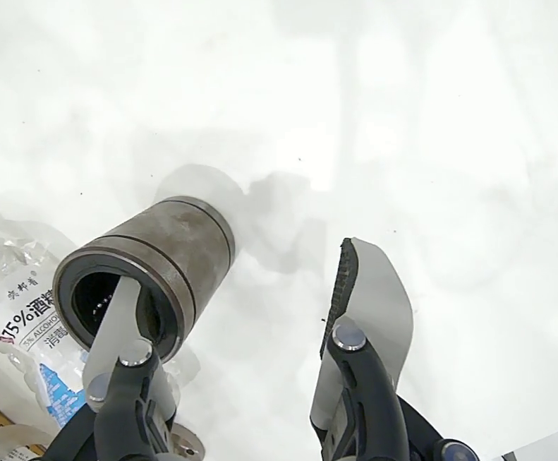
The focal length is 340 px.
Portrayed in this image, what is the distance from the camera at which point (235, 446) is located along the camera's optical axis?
0.746ft

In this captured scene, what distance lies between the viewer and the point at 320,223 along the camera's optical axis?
0.536 feet

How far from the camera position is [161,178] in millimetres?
169

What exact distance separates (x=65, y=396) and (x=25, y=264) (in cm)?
7.0

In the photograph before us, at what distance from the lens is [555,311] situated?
158mm

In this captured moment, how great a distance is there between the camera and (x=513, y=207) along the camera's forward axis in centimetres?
14.6

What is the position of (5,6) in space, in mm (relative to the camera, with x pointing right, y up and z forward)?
(-125, 102, 152)

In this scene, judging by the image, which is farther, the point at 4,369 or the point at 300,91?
the point at 4,369

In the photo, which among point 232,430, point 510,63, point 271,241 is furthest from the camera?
point 232,430

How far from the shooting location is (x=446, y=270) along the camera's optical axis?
0.527ft

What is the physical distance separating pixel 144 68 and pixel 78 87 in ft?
0.12

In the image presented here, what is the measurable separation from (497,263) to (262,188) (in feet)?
0.38

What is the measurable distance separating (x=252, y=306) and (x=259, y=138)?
88 mm

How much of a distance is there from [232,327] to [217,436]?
98 millimetres

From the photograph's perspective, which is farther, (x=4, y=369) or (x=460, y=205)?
(x=4, y=369)

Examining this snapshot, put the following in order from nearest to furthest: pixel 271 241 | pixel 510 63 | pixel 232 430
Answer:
pixel 510 63 → pixel 271 241 → pixel 232 430

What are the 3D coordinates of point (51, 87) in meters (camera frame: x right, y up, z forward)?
(-0.110, 0.067, 0.162)

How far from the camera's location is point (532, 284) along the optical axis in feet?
0.51

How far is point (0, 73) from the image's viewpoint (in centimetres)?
16.4

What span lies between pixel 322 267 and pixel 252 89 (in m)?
0.09

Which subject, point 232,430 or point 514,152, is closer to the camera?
point 514,152

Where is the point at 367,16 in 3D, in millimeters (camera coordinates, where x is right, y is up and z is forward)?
(31, 80, 133)

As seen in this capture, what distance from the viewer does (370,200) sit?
0.16 metres
